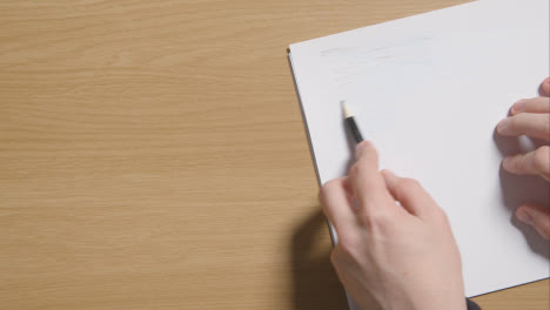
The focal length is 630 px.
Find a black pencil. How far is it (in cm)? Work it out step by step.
Location: (351, 123)
Endpoints: (342, 100), (359, 142)
Span in the image = √((359 − 342)² + (142 − 100)²) = 45 px
Actual span ≈ 3.5 cm
Distance from the camera = focal length × actual span / span in the image = 630 × 3.5 / 45 = 49.0 cm
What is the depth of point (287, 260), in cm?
49.0
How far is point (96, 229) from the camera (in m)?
0.495
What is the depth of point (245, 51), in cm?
50.2
